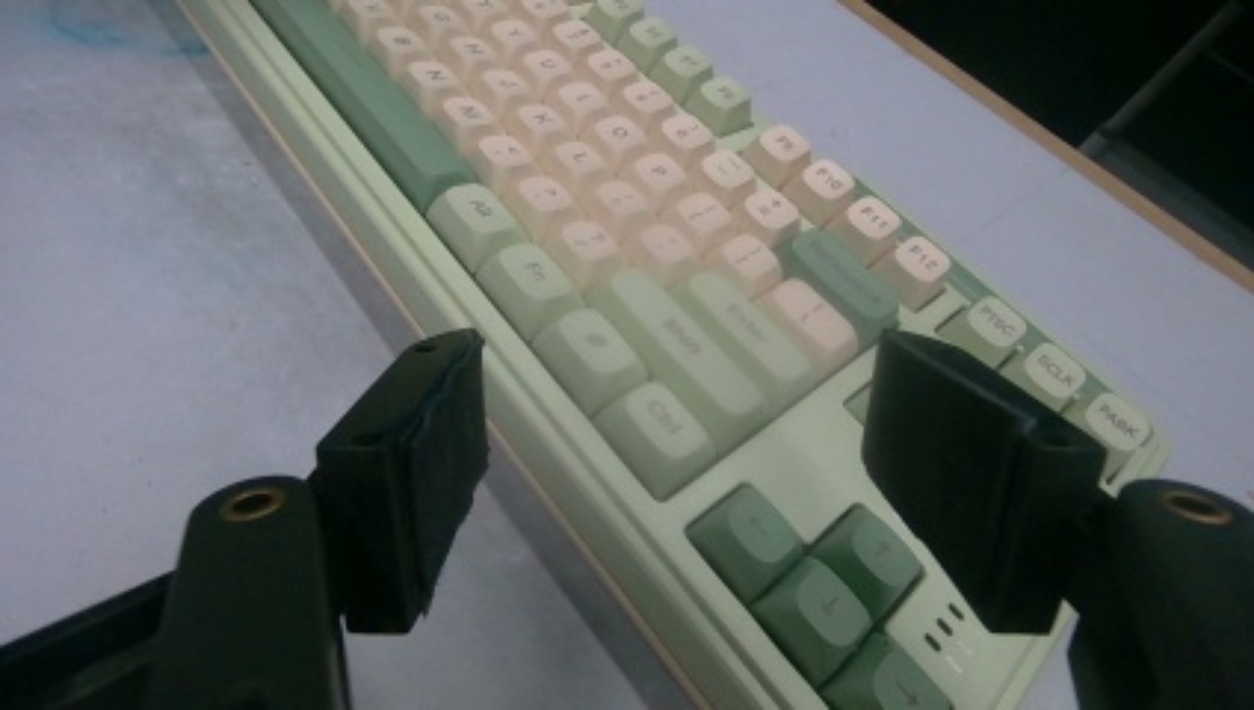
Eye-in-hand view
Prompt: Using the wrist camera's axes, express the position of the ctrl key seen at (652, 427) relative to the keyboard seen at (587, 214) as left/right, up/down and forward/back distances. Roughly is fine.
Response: 1 inch to the right, then 2 inches down, then 2 inches back

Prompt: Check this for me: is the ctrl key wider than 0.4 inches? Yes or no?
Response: yes

